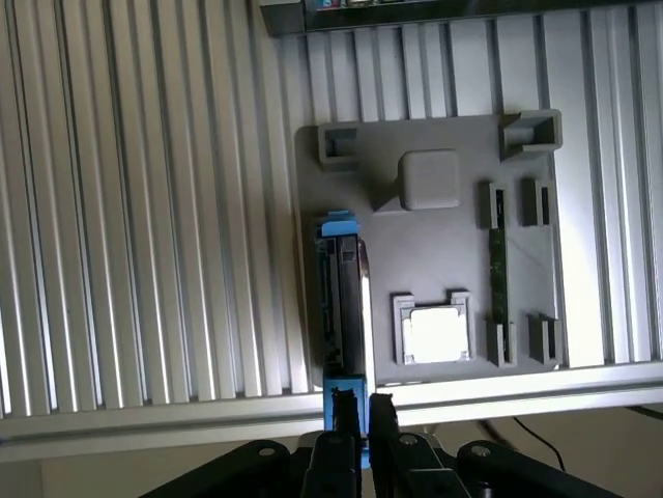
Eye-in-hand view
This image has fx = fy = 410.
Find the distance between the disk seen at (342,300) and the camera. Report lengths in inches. 7.4 inches
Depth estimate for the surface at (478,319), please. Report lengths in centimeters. 33.5 centimeters
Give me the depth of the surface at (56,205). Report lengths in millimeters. 342 millimeters
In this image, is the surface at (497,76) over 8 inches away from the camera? Yes
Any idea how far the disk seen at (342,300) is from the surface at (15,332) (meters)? 0.321 meters
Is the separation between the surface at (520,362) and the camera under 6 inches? No
